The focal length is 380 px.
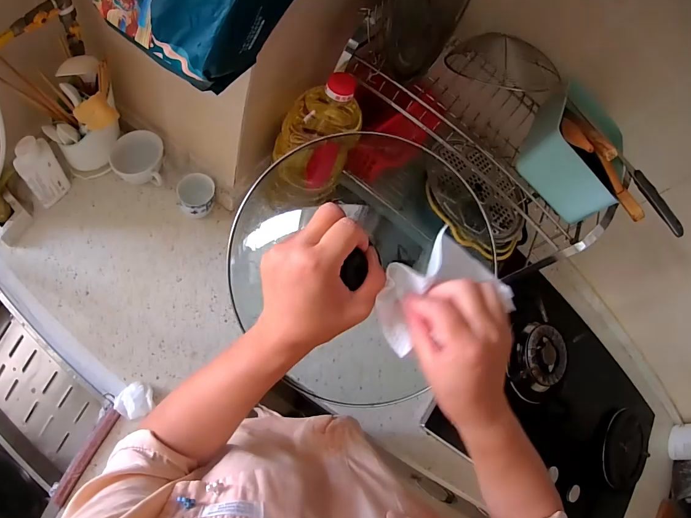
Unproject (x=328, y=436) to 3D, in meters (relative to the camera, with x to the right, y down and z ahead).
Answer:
(-0.018, 0.196, 0.386)

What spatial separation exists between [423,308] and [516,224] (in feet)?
1.510

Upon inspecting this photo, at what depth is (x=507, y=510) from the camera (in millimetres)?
279

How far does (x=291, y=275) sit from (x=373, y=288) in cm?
6.4

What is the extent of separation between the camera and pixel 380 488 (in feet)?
0.959

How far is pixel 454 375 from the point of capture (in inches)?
9.93

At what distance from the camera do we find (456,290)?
267 millimetres

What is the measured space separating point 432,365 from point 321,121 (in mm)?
324

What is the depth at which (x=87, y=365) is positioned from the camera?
1.483 feet

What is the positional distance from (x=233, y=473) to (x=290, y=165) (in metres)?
0.409

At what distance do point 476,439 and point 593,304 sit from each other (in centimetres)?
81.3

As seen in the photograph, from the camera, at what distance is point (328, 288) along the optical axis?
258 mm

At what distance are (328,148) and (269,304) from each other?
25.8 centimetres

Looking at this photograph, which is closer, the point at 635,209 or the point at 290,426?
the point at 635,209

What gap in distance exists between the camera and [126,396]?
43.3 centimetres

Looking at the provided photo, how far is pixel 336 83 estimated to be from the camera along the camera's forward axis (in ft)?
1.350

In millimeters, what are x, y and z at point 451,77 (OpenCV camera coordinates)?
(179, -312, 570)

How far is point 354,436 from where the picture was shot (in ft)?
1.287

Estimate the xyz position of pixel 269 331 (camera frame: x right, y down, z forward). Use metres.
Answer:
(-0.059, 0.056, 0.286)
